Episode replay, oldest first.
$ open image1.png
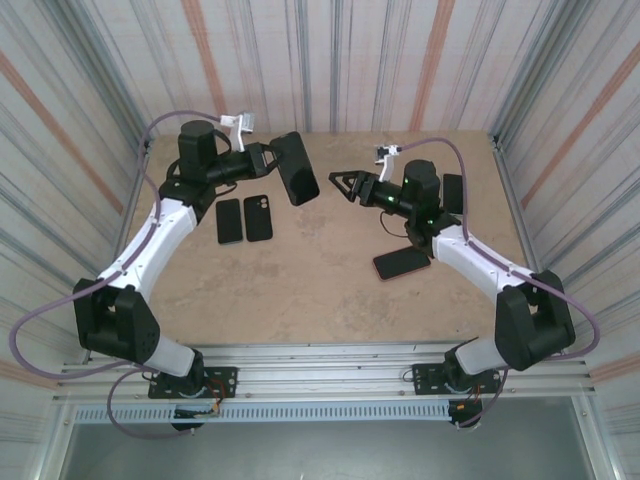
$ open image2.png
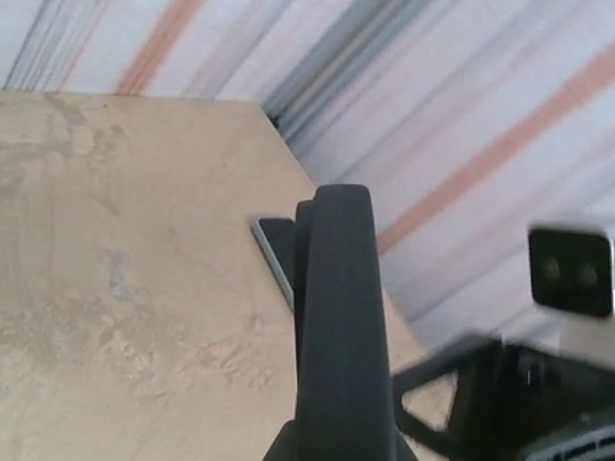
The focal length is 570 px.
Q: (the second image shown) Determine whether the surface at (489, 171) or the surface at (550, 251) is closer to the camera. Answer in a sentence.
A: For the surface at (489, 171) versus the surface at (550, 251), closer to the camera is the surface at (550, 251).
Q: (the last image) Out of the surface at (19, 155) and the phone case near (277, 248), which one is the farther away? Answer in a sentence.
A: For the surface at (19, 155) versus the phone case near (277, 248), the deeper object is the phone case near (277, 248).
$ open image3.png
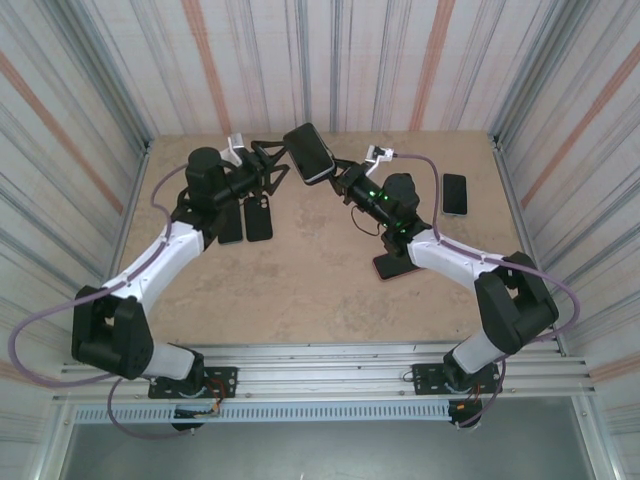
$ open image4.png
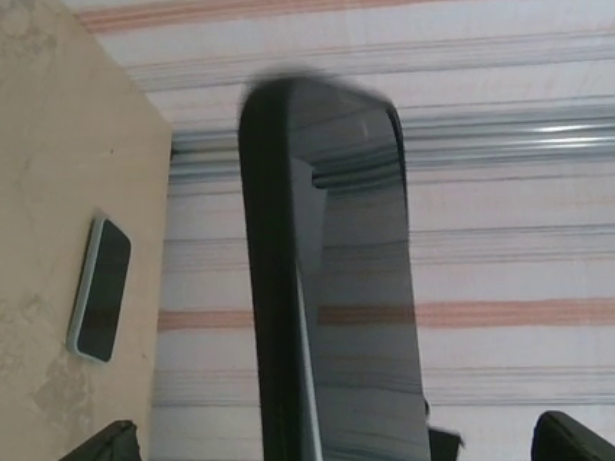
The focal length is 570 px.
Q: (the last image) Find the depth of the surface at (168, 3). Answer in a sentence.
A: The surface at (168, 3) lies at roughly 58.1 centimeters from the camera.
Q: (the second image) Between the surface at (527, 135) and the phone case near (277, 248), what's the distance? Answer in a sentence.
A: A straight line from the surface at (527, 135) to the phone case near (277, 248) would be 35.3 centimeters long.
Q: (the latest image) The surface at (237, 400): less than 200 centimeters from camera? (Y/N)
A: Y.
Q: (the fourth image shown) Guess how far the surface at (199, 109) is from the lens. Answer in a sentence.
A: The camera is separated from the surface at (199, 109) by 78.6 centimeters.
